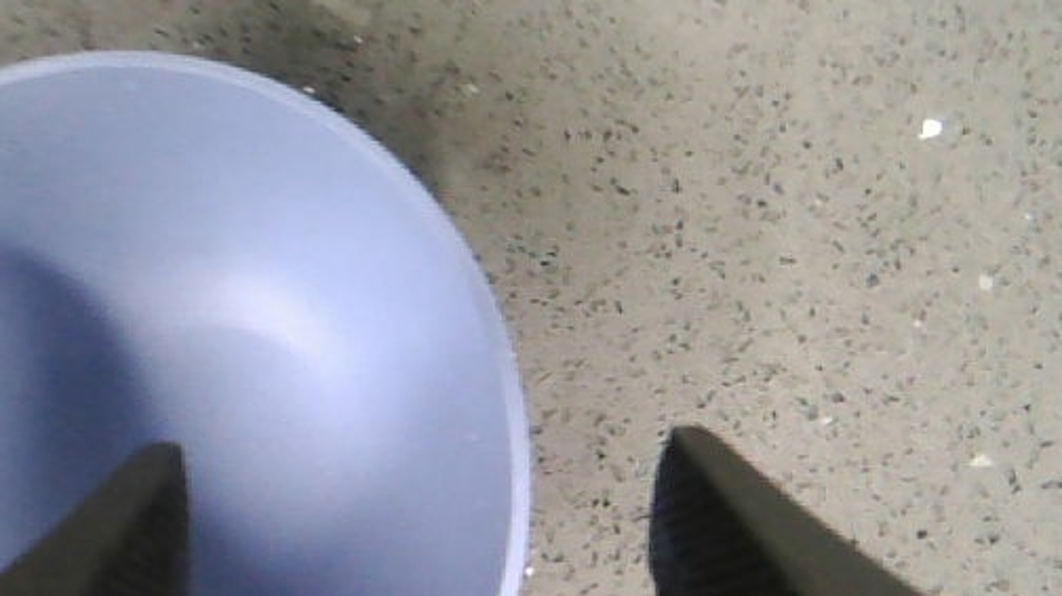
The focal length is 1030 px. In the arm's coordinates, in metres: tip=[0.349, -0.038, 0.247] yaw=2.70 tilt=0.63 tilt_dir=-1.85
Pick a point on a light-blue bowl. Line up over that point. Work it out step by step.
Light-blue bowl: pixel (129, 403)
Spot straight below the gripper: (477, 510)
Error right in the image ≈ -0.084 m
Error up in the image ≈ 0.026 m
Image right, in the arm's axes = (cos(yaw), sin(yaw)) = (cos(2.70), sin(2.70)) = (-0.904, 0.427)
Image up, in the arm's axes = (-sin(yaw), cos(yaw)) = (-0.427, -0.904)
Move = error right · image right + error up · image up = -0.084 · (-0.904, 0.427) + 0.026 · (-0.427, -0.904) = (0.065, -0.059) m
Target = tip + move = (0.349, -0.038) + (0.065, -0.059) = (0.414, -0.097) m
Distance to move = √(0.065² + (-0.059)²) = 0.088 m
Lined up to begin with (within 0.02 m)? 0.088 ≥ 0.02, so no
